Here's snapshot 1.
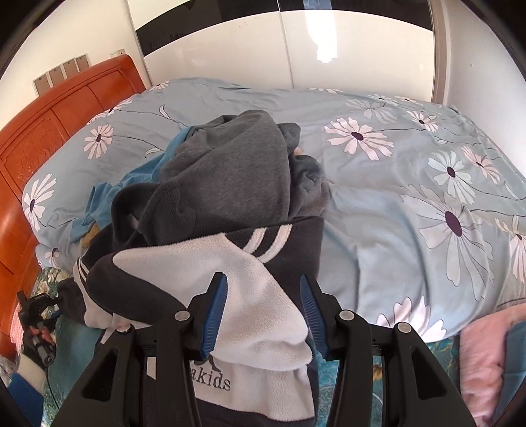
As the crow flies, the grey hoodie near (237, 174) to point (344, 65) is 124.3 centimeters.
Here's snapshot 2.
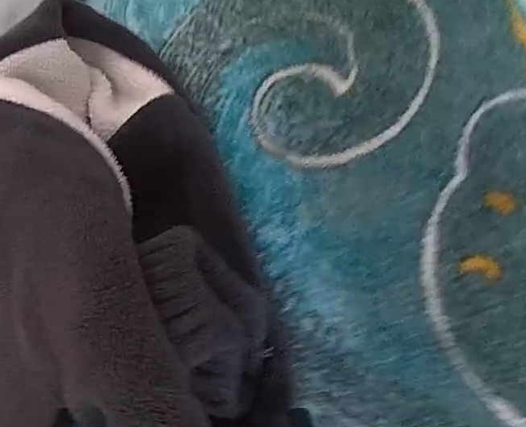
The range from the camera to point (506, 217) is 12.7 centimeters.
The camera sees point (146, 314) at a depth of 11.9 centimeters.
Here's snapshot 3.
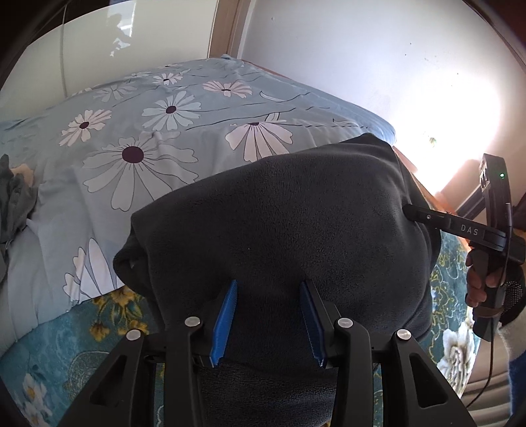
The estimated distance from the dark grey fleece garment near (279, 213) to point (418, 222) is 16.0 centimeters.
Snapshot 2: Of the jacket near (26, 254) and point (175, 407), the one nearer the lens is point (175, 407).
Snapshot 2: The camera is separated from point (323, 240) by 15.9 centimeters.
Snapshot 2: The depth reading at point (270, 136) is 17.8 centimeters.
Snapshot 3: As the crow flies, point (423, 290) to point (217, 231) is 18.0 centimeters.
